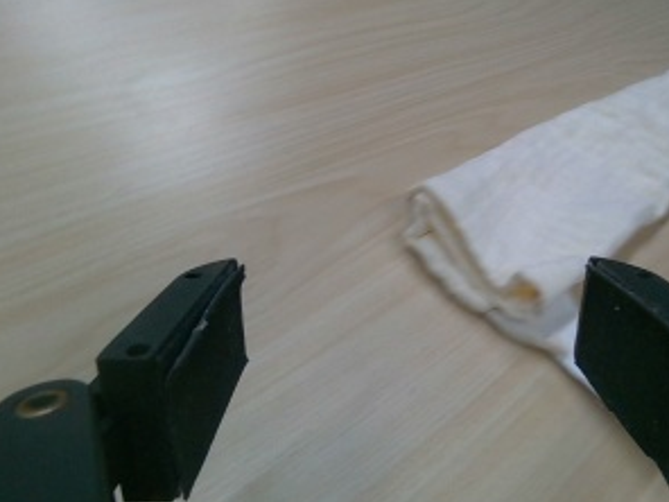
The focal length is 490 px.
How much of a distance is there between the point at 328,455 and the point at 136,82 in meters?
0.218

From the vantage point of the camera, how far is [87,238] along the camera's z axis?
19.9 centimetres

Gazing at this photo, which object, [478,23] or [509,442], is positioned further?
[478,23]

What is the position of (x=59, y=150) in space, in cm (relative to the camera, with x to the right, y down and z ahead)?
(-12.4, -4.5, 22.9)

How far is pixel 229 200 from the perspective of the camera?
8.71 inches

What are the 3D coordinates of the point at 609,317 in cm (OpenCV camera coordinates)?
(5.0, 1.2, 8.6)

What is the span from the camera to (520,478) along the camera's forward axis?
0.156 m

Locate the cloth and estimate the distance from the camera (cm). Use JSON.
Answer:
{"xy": [575, 200], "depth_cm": 22.3}

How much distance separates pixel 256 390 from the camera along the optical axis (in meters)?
0.167

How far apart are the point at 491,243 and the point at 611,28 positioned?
12.75 inches

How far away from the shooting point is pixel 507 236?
0.673ft

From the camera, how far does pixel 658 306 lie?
0.075 m

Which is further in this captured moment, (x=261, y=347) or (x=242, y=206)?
(x=242, y=206)

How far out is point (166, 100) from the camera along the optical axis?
0.262 meters

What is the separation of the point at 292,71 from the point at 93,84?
0.107 metres

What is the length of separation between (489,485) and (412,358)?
0.049m

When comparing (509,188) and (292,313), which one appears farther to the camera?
(509,188)

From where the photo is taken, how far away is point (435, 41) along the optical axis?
0.345 metres
